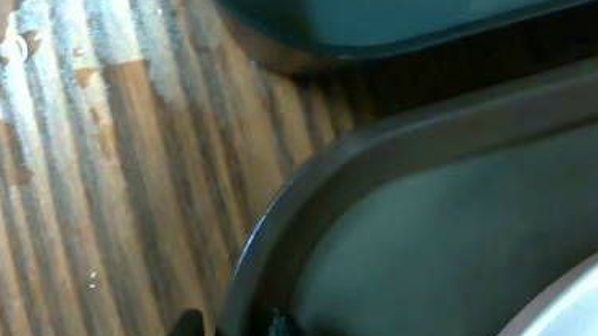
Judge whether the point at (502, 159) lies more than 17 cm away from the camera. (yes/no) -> No
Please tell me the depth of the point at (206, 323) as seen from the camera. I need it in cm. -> Around 10.5 cm
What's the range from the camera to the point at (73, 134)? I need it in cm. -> Around 10.2 cm
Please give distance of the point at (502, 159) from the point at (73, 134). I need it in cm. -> Around 8.8 cm
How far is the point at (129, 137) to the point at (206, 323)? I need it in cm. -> Around 4.1 cm
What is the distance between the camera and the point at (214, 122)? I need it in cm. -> Around 10.7 cm
